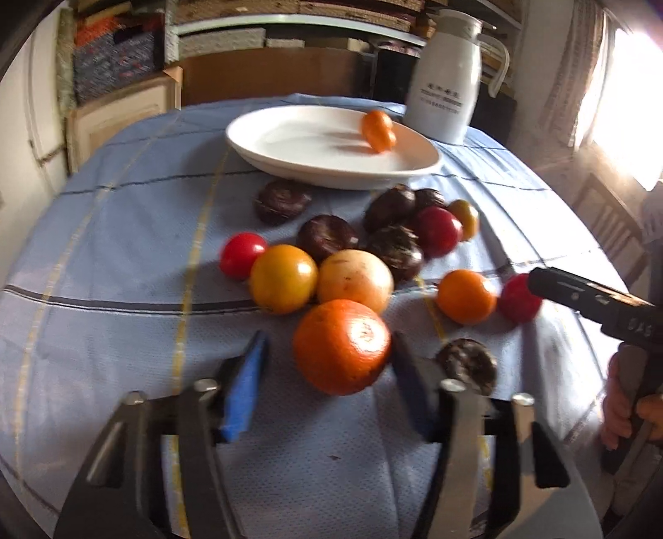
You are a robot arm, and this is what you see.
How far is the point at x=275, y=476 from me, looking through this camera?
[1] 13cm
[2] 9cm
[2] 9cm
How far is the point at x=443, y=135 from me, looking through this camera?
[1] 41cm
[2] 21cm
[1] 41cm
How far is the point at x=373, y=147 from me, looking through this camera?
[1] 31cm
[2] 58cm
[1] 31cm
How far is the point at x=163, y=183 from me, looking through this camera?
[1] 22cm
[2] 7cm
[3] 12cm
[1] 22cm
How far is the point at x=521, y=121 from me, looking through this camera?
[1] 189cm
[2] 100cm
[2] 100cm
How far is the point at x=261, y=313 from me, looking through this camera?
[1] 10cm
[2] 14cm
[2] 14cm
How far is the point at x=373, y=147 from the point at x=521, y=121?
[1] 79cm
[2] 150cm
[2] 150cm
